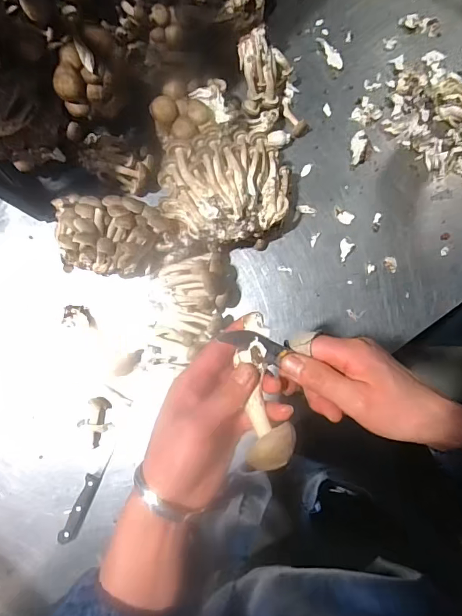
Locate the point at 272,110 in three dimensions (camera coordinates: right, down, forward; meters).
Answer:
(0.060, -0.284, 0.613)

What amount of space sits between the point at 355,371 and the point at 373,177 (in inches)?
16.90

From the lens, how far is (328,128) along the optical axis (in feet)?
2.13

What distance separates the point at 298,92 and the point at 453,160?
0.836 feet

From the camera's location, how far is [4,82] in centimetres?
51.3

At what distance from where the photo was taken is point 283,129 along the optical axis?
0.65 meters

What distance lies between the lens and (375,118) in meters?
0.65

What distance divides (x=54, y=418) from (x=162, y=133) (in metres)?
0.43

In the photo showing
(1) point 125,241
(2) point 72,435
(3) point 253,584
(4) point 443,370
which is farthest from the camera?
(4) point 443,370

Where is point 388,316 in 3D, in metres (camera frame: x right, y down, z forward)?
(0.227, 0.012, 0.613)

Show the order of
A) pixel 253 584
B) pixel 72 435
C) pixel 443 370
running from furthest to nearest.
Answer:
1. pixel 443 370
2. pixel 72 435
3. pixel 253 584

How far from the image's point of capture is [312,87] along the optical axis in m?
0.66

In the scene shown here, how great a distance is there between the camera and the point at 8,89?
51.8cm

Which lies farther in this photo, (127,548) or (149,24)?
(149,24)

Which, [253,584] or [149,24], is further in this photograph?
[149,24]

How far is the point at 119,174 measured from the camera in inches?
23.96

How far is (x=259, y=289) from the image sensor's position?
623 mm

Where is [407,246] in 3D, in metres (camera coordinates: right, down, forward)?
(0.261, -0.091, 0.627)

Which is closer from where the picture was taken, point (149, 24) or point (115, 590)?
point (115, 590)

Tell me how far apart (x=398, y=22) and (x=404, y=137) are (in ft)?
0.63

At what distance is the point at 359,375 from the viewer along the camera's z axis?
30.4cm

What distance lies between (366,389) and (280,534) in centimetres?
17.3

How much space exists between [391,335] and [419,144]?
290 mm
